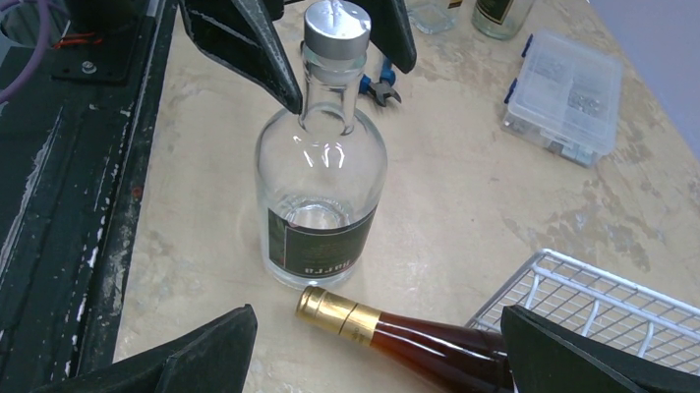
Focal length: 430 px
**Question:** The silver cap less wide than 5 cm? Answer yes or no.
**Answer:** Yes

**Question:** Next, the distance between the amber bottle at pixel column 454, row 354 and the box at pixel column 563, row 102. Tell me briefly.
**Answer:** 37.8 cm or so.

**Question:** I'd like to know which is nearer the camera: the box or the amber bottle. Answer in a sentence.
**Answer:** That's the amber bottle.

